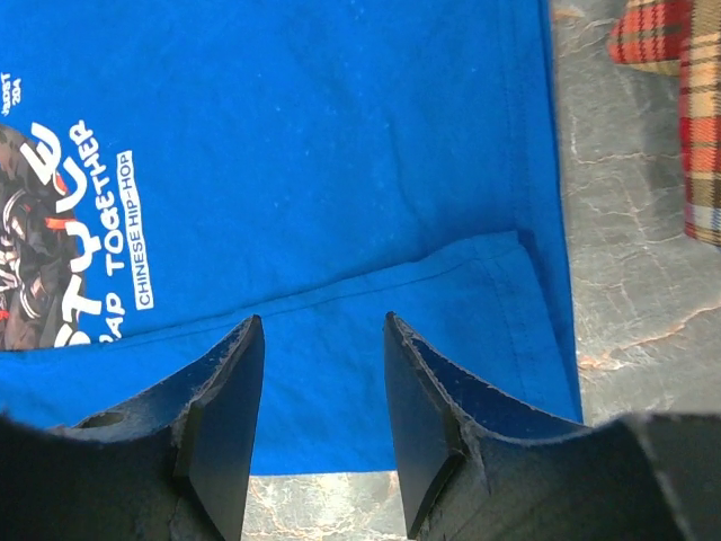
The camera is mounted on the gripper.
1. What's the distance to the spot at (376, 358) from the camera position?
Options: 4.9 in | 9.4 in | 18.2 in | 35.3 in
9.4 in
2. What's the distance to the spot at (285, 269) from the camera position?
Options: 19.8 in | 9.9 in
9.9 in
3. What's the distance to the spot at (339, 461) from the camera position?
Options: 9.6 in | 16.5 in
9.6 in
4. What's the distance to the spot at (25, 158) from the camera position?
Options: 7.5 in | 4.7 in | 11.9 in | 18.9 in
11.9 in
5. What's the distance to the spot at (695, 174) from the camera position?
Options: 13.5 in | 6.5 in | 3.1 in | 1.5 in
6.5 in
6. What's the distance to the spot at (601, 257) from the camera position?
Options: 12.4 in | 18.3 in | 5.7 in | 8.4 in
8.4 in
